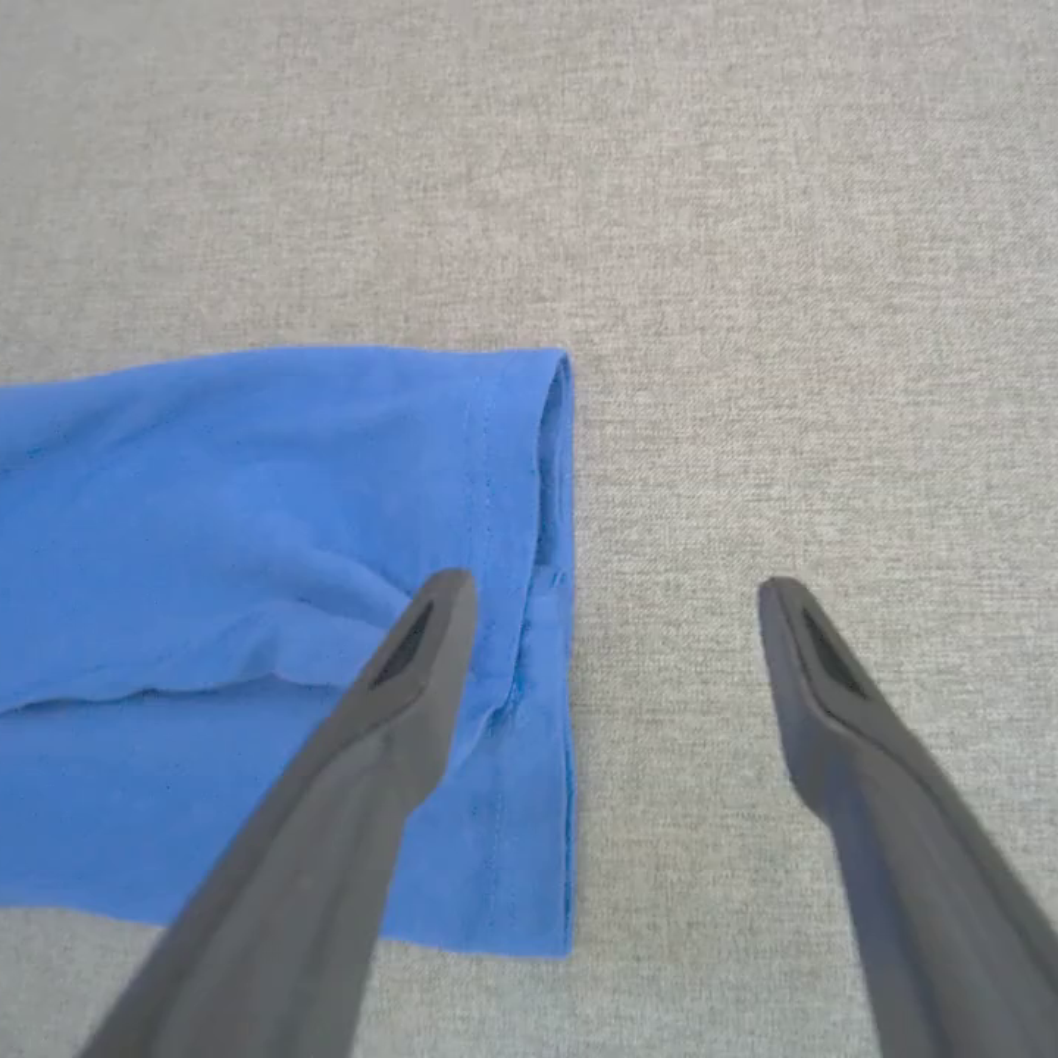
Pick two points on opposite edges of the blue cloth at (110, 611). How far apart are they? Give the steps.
Physical size ≈ 13.9 cm
Edge pixels: (110, 375), (110, 914)
Size in pixels = 914 - 375 = 539 px
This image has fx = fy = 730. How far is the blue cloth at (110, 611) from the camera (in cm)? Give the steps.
Depth = focal length · physical size / size in pixels = 730 · 13.9 / 539 = 18.8 cm
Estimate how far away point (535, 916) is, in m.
0.165
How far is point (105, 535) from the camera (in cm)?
19.0
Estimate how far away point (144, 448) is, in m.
0.191
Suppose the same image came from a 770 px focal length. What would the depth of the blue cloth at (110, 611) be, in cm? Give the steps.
Depth = focal length · physical size / size in pixels = 770 · 13.9 / 539 = 19.9 cm
